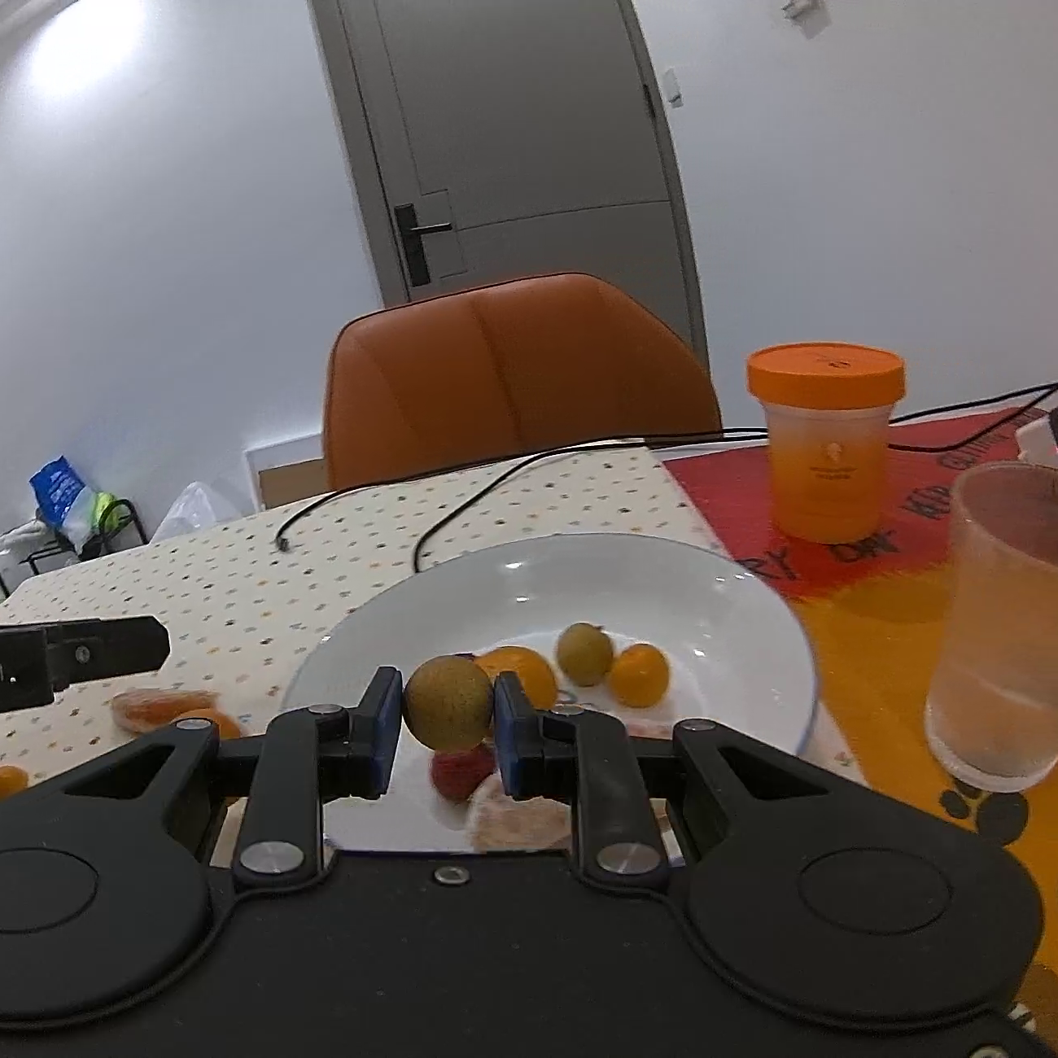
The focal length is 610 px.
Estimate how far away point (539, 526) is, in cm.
42.1
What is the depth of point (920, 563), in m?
0.27
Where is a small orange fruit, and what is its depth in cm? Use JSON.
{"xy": [640, 674], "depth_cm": 22.8}
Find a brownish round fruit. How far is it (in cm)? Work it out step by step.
Pixel: (450, 692)
Edges: (447, 656), (447, 751)
Size in pixels = 751 - 656 = 95 px
Real size ≈ 2.0 cm
Distance = focal length · real size / size in pixels = 610 · 2.0 / 95 = 12.8 cm
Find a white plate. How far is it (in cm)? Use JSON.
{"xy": [740, 655], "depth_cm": 22.3}
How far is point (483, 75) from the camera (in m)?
1.31
